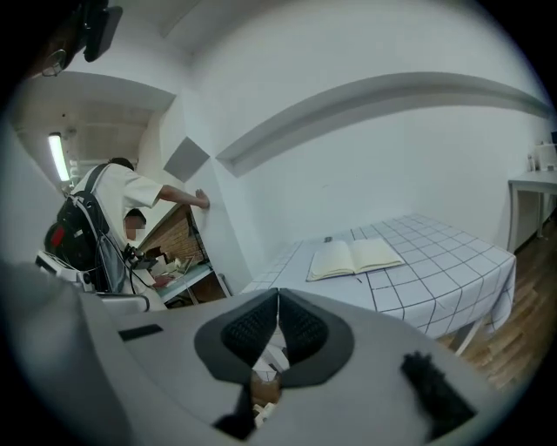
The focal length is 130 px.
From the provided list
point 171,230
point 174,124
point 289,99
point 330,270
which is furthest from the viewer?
point 171,230

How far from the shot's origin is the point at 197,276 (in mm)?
885

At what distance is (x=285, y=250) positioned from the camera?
749mm

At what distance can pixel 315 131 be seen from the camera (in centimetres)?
64.8

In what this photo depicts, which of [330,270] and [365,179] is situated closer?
[330,270]

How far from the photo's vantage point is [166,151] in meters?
0.72

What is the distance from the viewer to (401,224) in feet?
1.63

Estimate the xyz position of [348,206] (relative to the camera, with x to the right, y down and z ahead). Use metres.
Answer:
(0.379, -0.086, 0.682)

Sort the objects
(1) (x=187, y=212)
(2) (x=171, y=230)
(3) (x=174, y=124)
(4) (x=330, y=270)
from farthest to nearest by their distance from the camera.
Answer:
(2) (x=171, y=230) → (1) (x=187, y=212) → (3) (x=174, y=124) → (4) (x=330, y=270)

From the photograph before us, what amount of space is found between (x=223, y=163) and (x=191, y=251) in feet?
3.95

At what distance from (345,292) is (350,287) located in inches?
0.79

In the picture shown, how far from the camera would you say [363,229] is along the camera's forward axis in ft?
2.09

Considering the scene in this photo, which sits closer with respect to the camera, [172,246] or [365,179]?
[365,179]

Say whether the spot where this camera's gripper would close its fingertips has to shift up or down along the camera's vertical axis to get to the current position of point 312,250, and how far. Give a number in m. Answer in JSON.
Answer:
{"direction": "down", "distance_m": 0.088}

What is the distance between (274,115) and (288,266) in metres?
0.74

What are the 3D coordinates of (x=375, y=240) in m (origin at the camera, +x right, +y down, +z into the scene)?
(0.375, 0.077, 0.451)

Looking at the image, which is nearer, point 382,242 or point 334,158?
point 382,242

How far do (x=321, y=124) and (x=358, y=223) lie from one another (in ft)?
1.96

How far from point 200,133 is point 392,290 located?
116.9 cm

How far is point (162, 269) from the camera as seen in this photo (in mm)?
1207

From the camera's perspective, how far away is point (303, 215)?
2.610ft

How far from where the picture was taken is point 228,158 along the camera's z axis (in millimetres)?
852

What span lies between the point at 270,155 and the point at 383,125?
26.78 inches

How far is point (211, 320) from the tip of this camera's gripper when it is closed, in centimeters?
6.1

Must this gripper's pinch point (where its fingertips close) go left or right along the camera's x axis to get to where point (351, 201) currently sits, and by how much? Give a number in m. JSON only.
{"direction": "right", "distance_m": 0.397}

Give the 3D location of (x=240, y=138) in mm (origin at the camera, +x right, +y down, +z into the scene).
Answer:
(-234, -486, 682)

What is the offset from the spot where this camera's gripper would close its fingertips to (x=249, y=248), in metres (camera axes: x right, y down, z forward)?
(-0.203, 0.130, 0.755)
